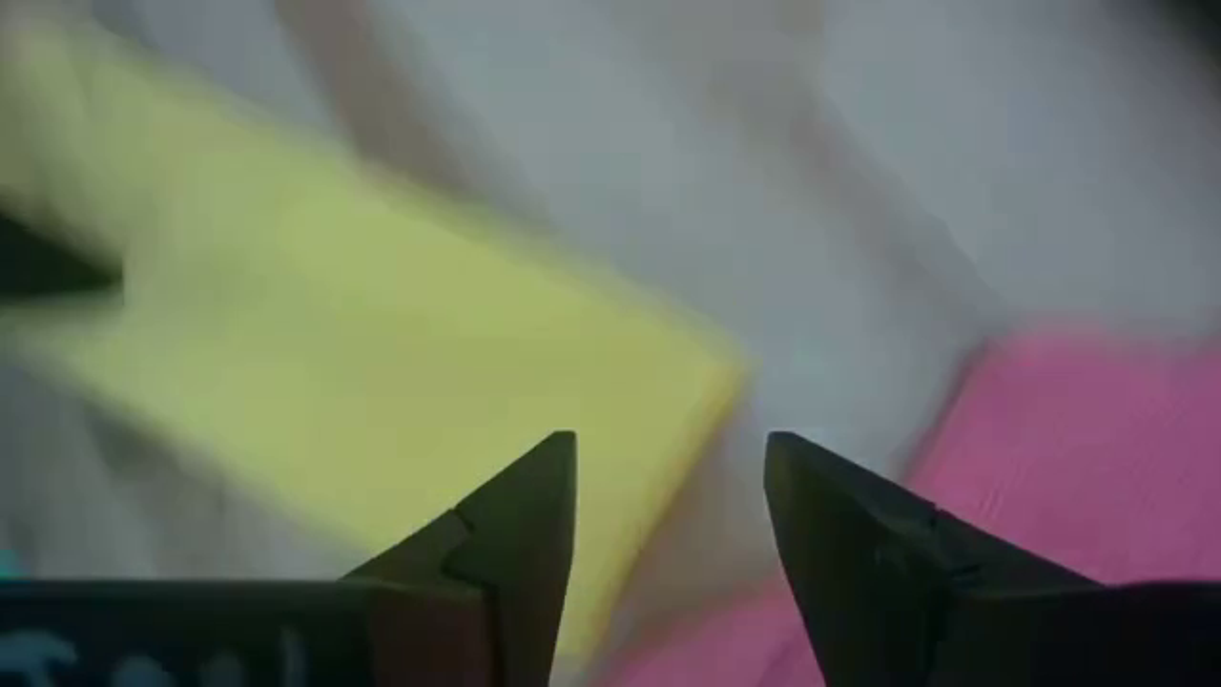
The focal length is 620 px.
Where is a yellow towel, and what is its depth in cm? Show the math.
Pixel: (346, 340)
Opposite edges: (236, 477), (388, 180)
Size in pixels = √((388 - 236)² + (477 - 180)²) = 334 px
Actual size ≈ 11.4 cm
Depth = focal length × actual size / size in pixels = 620 × 11.4 / 334 = 21.2 cm
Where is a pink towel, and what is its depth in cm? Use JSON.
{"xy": [1071, 458], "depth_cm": 15.6}
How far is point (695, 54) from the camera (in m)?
0.209
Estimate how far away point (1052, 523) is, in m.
0.155
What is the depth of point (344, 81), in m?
0.230
